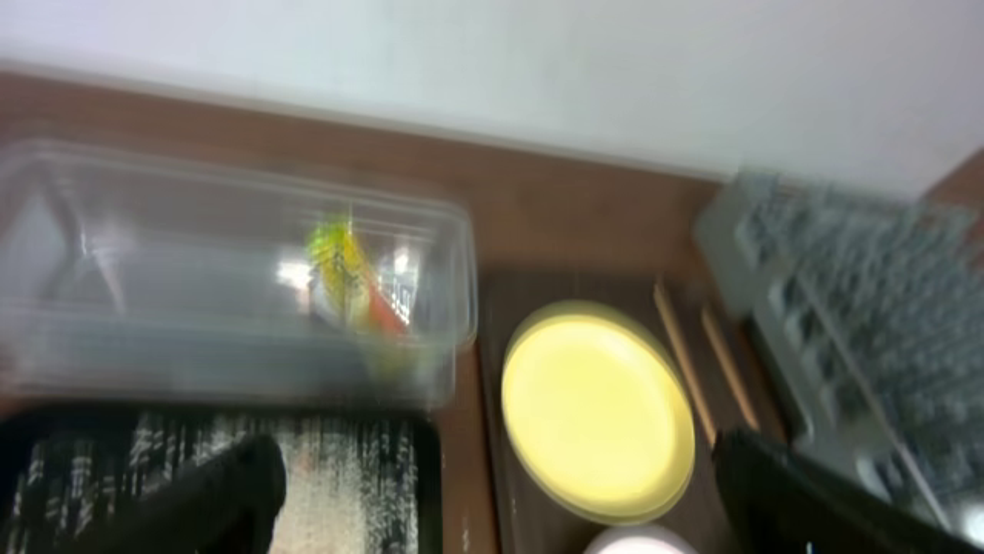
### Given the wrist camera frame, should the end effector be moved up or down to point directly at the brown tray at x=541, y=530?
Down.

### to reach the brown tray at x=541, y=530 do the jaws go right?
Yes.

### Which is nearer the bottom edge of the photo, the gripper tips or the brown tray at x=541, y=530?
The brown tray at x=541, y=530.

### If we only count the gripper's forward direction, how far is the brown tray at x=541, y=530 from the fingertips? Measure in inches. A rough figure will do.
7 inches.

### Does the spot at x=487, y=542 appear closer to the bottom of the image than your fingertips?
Yes.

